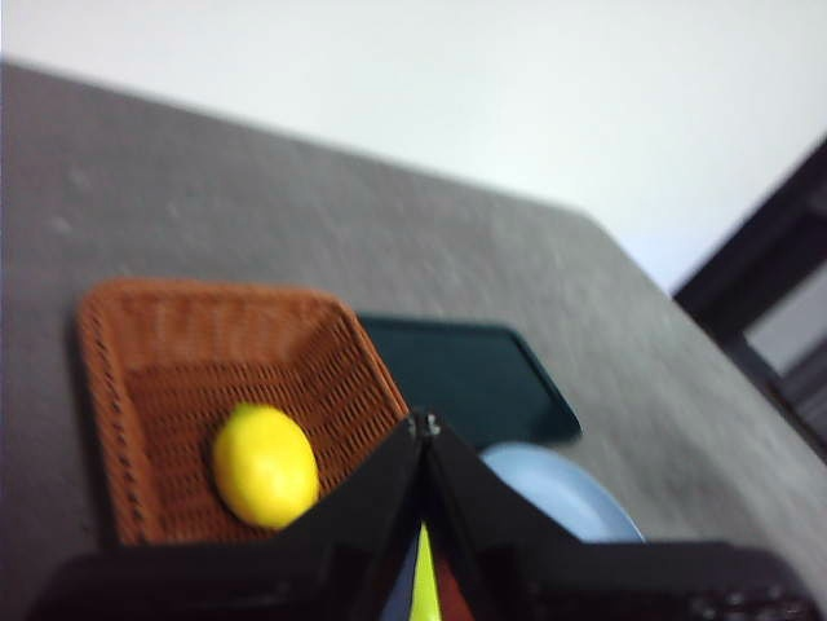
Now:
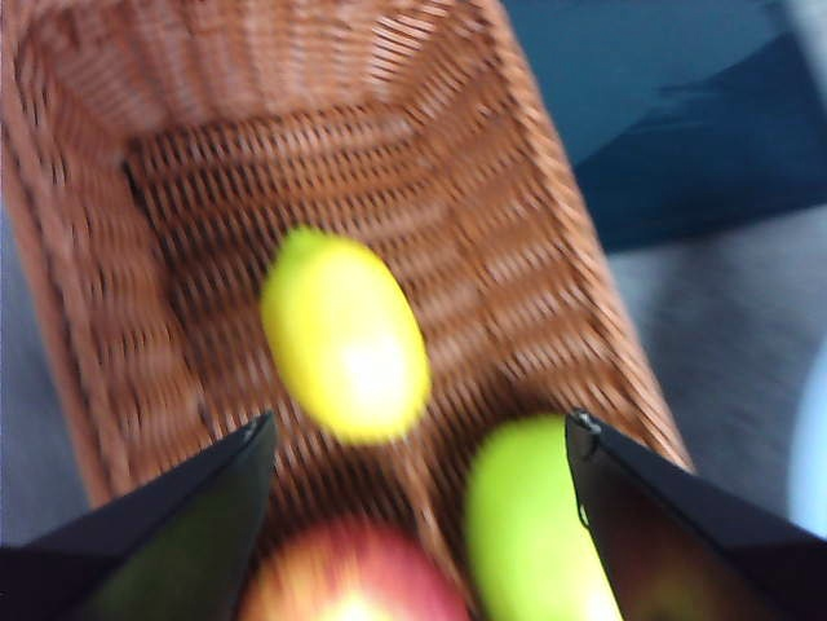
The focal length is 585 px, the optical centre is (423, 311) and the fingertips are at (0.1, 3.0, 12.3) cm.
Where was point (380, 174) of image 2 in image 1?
[282, 397]
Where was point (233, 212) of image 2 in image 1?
[191, 412]
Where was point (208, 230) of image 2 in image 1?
[175, 420]
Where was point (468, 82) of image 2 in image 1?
[337, 350]
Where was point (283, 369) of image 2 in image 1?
[230, 476]
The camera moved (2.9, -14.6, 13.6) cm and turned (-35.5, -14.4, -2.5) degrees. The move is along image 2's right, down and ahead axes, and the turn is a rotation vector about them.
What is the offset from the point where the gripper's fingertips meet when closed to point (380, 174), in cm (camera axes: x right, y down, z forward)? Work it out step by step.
Match in image 1: (282, 397)
Lens distortion: small
Corrected for the turn = (282, 397) rotated by (35.5, 14.4, 2.5) degrees = (434, 9)
Disparity in y = 9 - 174 = -165 px
Pixels from centre = 9 - 311 = -302 px
Depth = (focal length · move down - pixels from centre · move ahead) / disparity = (585 · (-14.6) - (-302) · 13.6) / (-165) = (-8541 - (-4107.2)) / (-165) = -4433.8 / (-165) = 26.9 cm
Right of the camera = (x - centre x) · depth / focal length = (380 - 423) · 26.9 / 585 = -2.0 cm
Down from the camera = (y - centre y) · depth / focal length = (174 - 311) · 26.9 / 585 = -6.3 cm
Offset = (right, down, depth) - fingertips = (-2.0, -6.3, 26.9) - (0.1, 3.0, 12.3) = (-2.1, -9.3, 14.6) cm
Between the fingers? no
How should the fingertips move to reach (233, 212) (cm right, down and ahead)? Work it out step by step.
Match in image 1: (191, 412)
Lens distortion: small
Corrected for the turn = (191, 412) rotated by (35.5, 14.4, 2.5) degrees = (343, 26)
Disparity in y = 26 - 212 = -186 px
Pixels from centre = 26 - 311 = -285 px
Depth = (focal length · move down - pixels from centre · move ahead) / disparity = (585 · (-14.6) - (-285) · 13.6) / (-186) = (-8541 - (-3876)) / (-186) = -4665 / (-186) = 25.1 cm
Right of the camera = (x - centre x) · depth / focal length = (233 - 423) · 25.1 / 585 = -8.2 cm
Down from the camera = (y - centre y) · depth / focal length = (212 - 311) · 25.1 / 585 = -4.2 cm
Offset = (right, down, depth) - fingertips = (-8.2, -4.2, 25.1) - (0.1, 3.0, 12.3) = (-8.3, -7.2, 12.8) cm
Between the fingers? no
